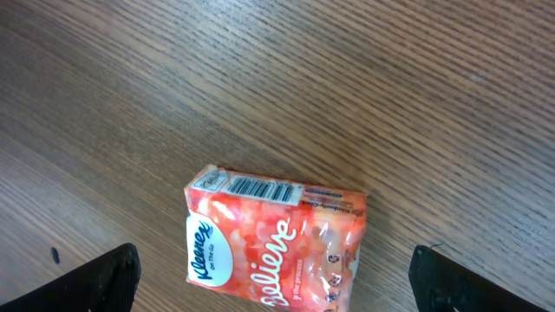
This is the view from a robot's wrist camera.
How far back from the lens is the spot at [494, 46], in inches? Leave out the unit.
3.8
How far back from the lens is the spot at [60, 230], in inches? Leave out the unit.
7.5
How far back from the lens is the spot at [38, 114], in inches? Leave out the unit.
6.6
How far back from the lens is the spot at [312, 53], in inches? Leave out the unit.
4.5
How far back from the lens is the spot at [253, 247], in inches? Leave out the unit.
4.3
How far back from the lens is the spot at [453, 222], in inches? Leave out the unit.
4.6
